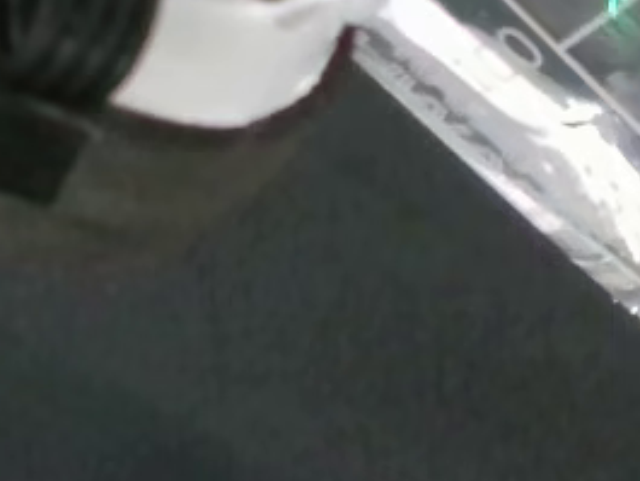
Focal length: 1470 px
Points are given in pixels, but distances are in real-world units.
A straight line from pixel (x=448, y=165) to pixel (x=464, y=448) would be 6 cm long.
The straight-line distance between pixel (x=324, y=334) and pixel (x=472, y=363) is 3 cm.
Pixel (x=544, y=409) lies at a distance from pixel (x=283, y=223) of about 6 cm.
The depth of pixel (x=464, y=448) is 26 cm.
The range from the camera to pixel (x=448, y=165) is 29 cm.
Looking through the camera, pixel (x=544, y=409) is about 27 cm away.
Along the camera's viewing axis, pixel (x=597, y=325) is 29 cm out.
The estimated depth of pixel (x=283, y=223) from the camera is 27 cm.
